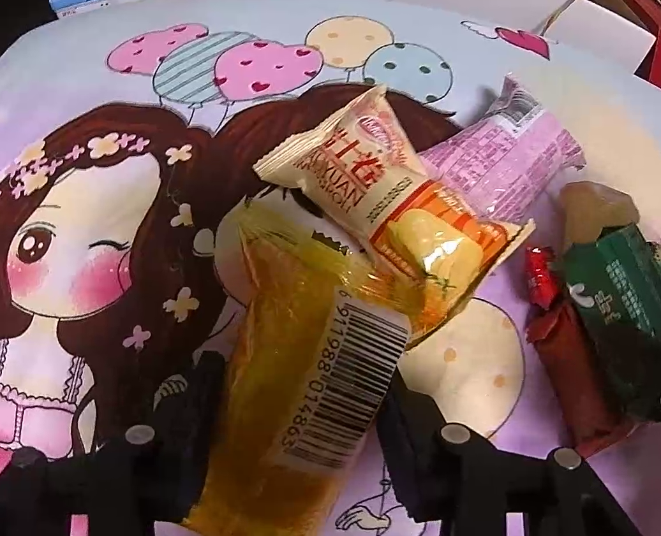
The distance between the lens and the yellow snack packet at (x=294, y=385) is 3.6 in.
Along the camera's viewing axis, the red packet at (x=573, y=379) is 5.3 in out.
Point (x=554, y=104) lies at roughly 8.9 in from the camera.
distance from the cartoon tablecloth at (x=50, y=218) to point (x=30, y=273) is roughly 1.1 in
As the crow flies, point (x=260, y=48) to point (x=5, y=210) is 7.1 in.
Along the camera's viewing axis, the cartoon tablecloth at (x=50, y=218) is 5.9 in out.
When point (x=146, y=500) and point (x=164, y=369) are compared by distance to the camera, the closer is point (x=146, y=500).
The depth of point (x=9, y=17) is 10.5 in.
